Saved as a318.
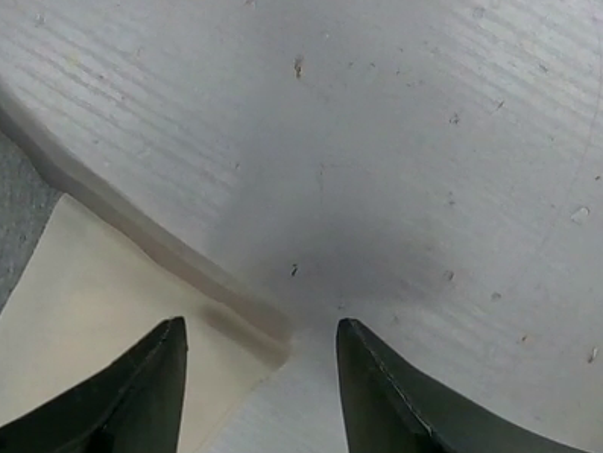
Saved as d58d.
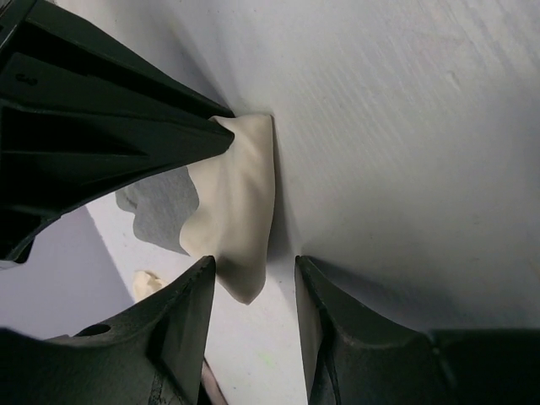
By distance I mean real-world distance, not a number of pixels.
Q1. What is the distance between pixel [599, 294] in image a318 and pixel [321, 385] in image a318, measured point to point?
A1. As the crow flies, pixel [599, 294] in image a318 to pixel [321, 385] in image a318 is 7.8 cm.

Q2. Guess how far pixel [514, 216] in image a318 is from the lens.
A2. Measured from the camera, pixel [514, 216] in image a318 is 15.0 cm away.

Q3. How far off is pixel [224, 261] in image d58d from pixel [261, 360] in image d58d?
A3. Straight-line distance, pixel [261, 360] in image d58d to pixel [224, 261] in image d58d: 12.3 cm.

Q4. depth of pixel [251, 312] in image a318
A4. Pixel [251, 312] in image a318 sits 16.8 cm from the camera.

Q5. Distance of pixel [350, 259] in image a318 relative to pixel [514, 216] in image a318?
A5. The estimated distance from pixel [350, 259] in image a318 to pixel [514, 216] in image a318 is 4.2 cm.

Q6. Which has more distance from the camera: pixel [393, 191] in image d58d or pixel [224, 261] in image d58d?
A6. Given pixel [224, 261] in image d58d and pixel [393, 191] in image d58d, the farther one from the lens is pixel [224, 261] in image d58d.

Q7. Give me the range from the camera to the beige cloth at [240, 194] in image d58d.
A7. From the lens, the beige cloth at [240, 194] in image d58d is about 13.7 cm away.

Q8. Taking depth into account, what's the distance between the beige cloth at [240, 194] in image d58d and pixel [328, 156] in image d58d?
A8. A straight line from the beige cloth at [240, 194] in image d58d to pixel [328, 156] in image d58d would be 4.1 cm long.

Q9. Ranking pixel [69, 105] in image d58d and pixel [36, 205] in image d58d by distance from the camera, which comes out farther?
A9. Measured from the camera, the farther of pixel [69, 105] in image d58d and pixel [36, 205] in image d58d is pixel [36, 205] in image d58d.

